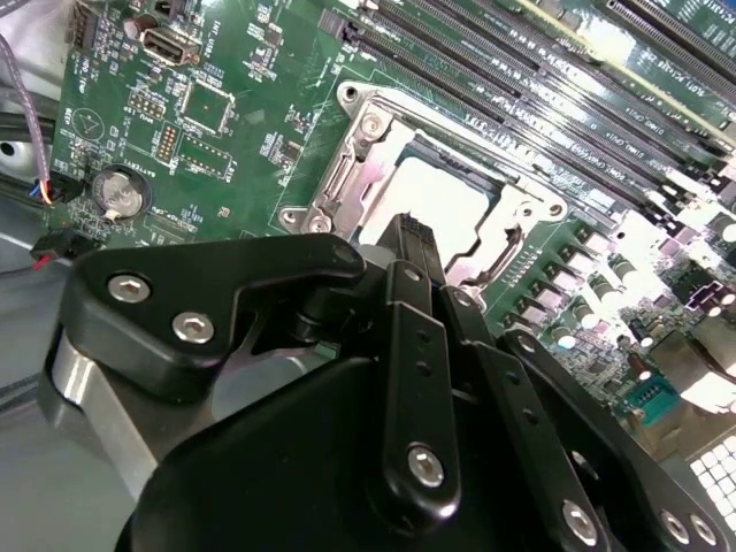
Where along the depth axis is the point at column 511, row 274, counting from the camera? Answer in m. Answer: About 0.201 m.
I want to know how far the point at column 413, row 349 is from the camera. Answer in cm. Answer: About 8.8 cm.
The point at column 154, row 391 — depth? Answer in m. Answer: About 0.070 m.
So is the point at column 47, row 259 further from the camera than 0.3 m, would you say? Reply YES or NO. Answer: NO.
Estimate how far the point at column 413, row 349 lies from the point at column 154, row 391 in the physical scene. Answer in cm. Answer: About 4.6 cm.
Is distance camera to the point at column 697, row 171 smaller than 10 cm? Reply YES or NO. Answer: NO.
